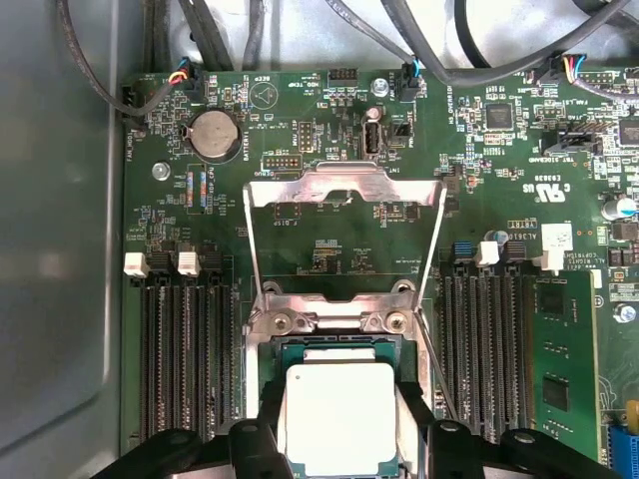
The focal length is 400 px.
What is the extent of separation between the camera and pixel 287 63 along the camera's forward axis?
188 mm

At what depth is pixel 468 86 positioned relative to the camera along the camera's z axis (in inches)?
6.47

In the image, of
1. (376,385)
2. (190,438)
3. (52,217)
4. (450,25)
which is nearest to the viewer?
(190,438)

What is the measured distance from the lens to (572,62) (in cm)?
15.3

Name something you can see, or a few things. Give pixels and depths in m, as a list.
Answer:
- grey case wall (49,249): 0.126 m
- cpu cover (344,189): 0.166 m

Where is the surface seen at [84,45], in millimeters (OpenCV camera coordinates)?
(-87, -74, 146)

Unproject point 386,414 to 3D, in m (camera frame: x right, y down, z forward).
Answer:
(0.027, 0.067, 0.154)

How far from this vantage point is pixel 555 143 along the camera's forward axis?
16.9 centimetres

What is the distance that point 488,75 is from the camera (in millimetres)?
164

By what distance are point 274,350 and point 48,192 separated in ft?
0.320

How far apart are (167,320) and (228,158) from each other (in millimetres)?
72

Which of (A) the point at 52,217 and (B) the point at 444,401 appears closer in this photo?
(A) the point at 52,217

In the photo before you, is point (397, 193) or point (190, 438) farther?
point (397, 193)

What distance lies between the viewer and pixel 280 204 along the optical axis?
6.66 inches

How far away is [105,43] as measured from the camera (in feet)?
0.523

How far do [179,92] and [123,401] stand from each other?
13.3 cm

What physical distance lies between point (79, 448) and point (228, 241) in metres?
0.091

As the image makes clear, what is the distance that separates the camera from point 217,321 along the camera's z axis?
6.40 inches
